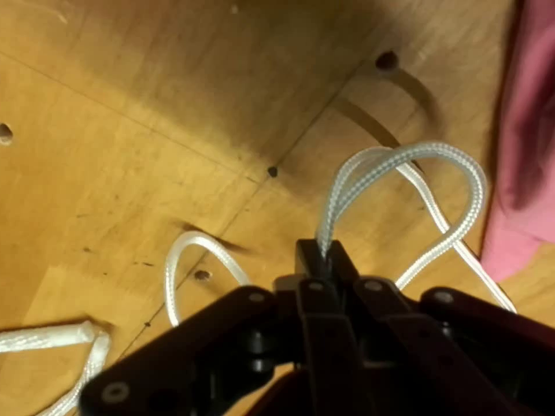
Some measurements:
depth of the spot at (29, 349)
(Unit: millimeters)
Looks like 293 mm.
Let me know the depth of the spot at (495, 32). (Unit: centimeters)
Approximately 17.0 cm.
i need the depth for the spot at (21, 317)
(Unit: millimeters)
287 mm from the camera.
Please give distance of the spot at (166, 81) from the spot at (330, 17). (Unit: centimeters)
Close to 7.1 cm.
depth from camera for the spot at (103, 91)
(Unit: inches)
Looks like 7.0 in.
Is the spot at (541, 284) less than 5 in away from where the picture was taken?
No
